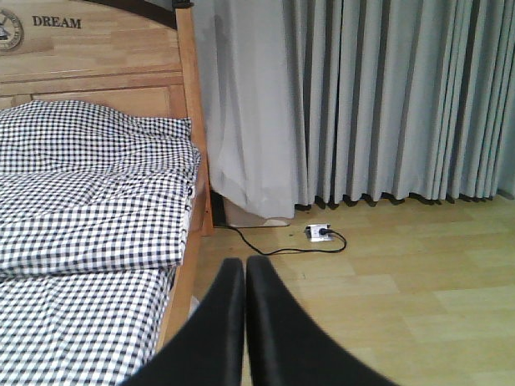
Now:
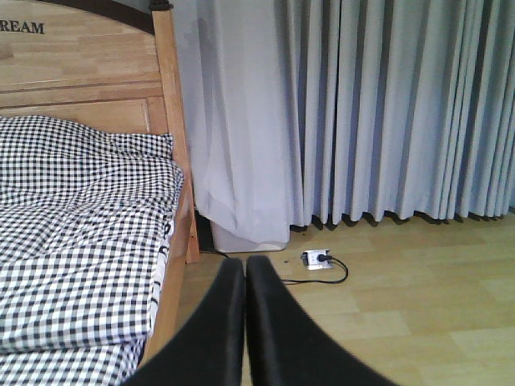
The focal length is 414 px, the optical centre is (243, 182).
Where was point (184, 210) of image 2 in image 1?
[200, 188]
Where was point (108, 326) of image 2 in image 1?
[149, 253]
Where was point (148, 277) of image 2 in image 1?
[178, 222]
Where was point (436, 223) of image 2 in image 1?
[429, 203]
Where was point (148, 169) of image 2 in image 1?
[171, 147]
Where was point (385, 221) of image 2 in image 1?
[382, 202]
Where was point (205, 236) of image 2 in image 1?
[218, 214]
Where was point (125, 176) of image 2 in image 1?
[151, 152]
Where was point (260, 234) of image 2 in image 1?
[267, 210]
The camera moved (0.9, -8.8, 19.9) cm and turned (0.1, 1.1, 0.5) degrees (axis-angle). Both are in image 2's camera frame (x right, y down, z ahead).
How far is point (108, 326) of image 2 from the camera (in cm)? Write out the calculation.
Match in image 1: (149, 253)
Lens distortion: small
Without the rotation = (149, 253) rotated by (-0.1, -1.1, -0.5) degrees = (141, 255)
Shift in y = 255 - 326 = -71 px
Pixels from centre = 255 - 182 = 73 px
Depth = (focal length × move down - pixels from centre × move ahead) / shift = (414 × (-8.8) - 73 × 19.9) / (-71) = (-3643.2 - 1452.7) / (-71) = -5095.9 / (-71) = 71.8 cm
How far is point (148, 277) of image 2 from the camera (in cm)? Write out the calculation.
Match in image 1: (178, 222)
Lens distortion: small
Without the rotation = (178, 222) rotated by (-0.1, -1.1, -0.5) degrees = (170, 223)
Shift in y = 223 - 277 = -54 px
Pixels from centre = 223 - 182 = 41 px
Depth = (focal length × move down - pixels from centre × move ahead) / shift = (414 × (-8.8) - 41 × 19.9) / (-54) = (-3643.2 - 815.9) / (-54) = -4459.1 / (-54) = 82.6 cm
